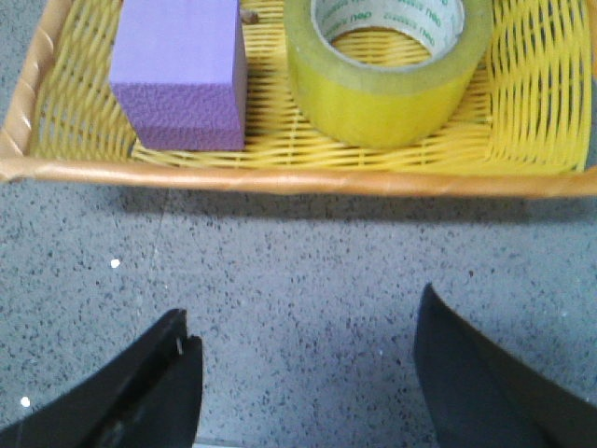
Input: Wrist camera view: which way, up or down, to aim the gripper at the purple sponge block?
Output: Up from the camera's view.
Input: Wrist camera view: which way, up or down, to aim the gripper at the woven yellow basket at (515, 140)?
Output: Up from the camera's view.
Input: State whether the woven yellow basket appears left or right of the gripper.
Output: Right, no doubt.
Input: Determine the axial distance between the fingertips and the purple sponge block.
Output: Approximately 13.7 cm.
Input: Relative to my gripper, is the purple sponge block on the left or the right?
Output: left
